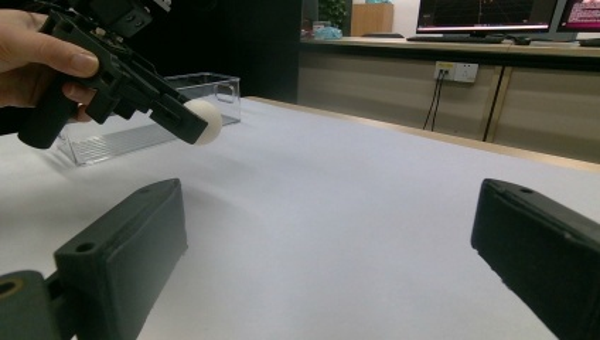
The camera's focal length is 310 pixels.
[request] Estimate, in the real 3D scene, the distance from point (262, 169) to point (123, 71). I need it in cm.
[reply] 17.9 cm
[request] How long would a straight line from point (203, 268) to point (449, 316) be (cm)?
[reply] 16.2 cm
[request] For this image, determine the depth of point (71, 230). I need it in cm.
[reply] 25.9 cm
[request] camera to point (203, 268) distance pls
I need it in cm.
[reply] 21.8 cm
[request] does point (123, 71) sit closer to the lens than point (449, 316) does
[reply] No
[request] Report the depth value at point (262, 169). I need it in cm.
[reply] 36.4 cm
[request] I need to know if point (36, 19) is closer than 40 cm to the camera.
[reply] Yes
